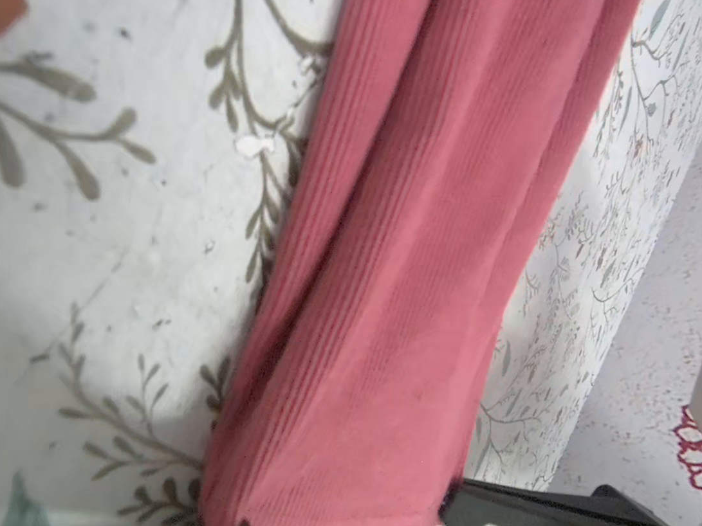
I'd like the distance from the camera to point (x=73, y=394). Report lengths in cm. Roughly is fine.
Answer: about 6 centimetres
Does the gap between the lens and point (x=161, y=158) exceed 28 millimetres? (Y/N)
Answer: Y
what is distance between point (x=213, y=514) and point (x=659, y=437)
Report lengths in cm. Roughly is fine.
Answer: about 68 centimetres
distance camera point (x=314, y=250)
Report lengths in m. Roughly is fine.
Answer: about 0.10 metres
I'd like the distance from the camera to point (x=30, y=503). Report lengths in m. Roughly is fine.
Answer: about 0.06 metres
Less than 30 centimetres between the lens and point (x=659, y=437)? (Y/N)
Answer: N
